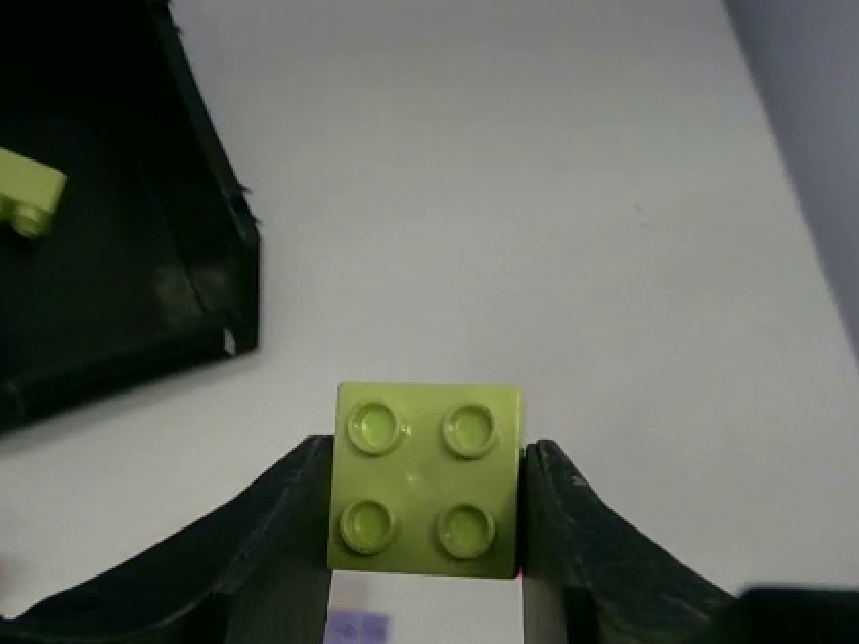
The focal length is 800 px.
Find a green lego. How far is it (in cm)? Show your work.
Pixel: (428, 454)
Opposite edges: (420, 574), (430, 386)
Span in pixels = √((430 − 420)² + (574 − 386)²) = 188 px
True span ≈ 3.1 cm
Distance = focal length × true span / span in pixels = 800 × 3.1 / 188 = 13.2 cm
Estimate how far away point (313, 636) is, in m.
0.123
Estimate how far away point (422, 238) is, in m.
0.475
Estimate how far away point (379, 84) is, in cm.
48.0
